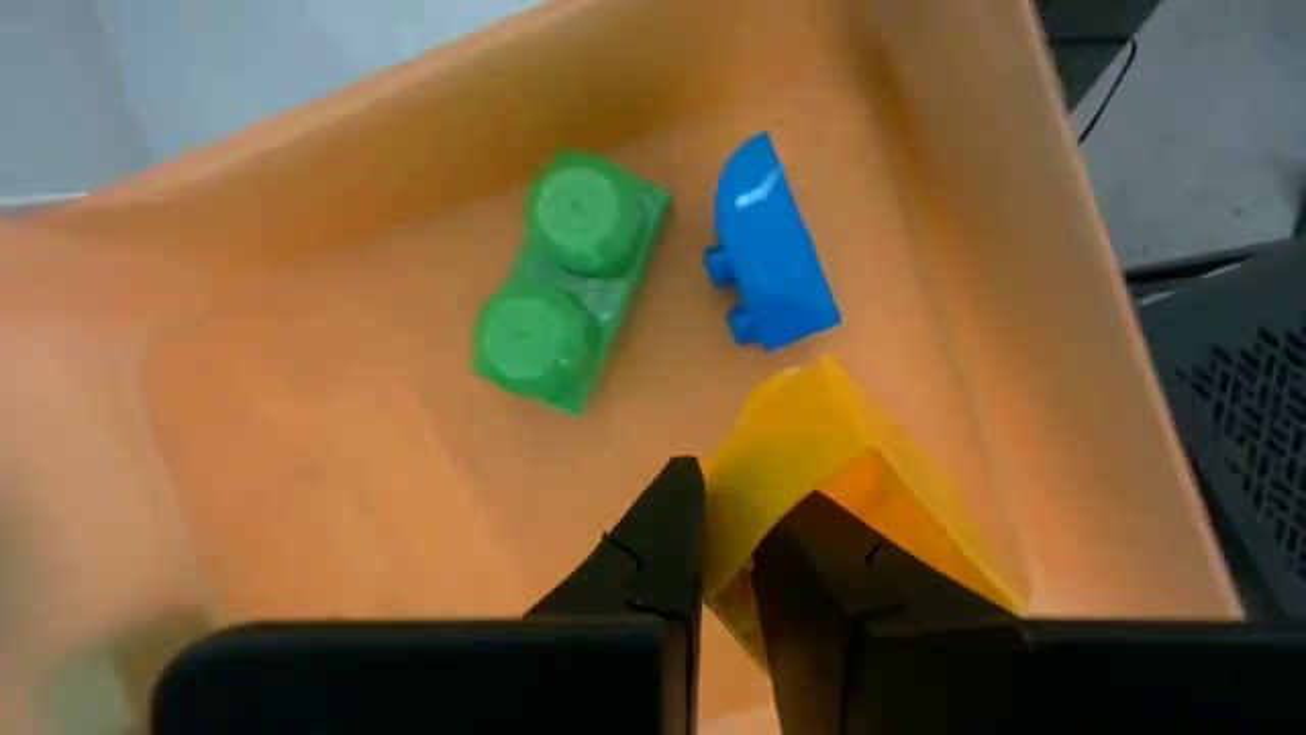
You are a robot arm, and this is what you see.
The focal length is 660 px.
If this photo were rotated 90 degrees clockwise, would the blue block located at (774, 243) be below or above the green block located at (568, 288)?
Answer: Below.
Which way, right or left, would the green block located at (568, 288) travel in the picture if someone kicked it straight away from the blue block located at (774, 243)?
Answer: Left.
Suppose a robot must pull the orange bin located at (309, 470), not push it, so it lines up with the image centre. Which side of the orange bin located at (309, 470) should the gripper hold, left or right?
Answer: Right.
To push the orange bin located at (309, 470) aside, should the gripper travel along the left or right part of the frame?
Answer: Left.
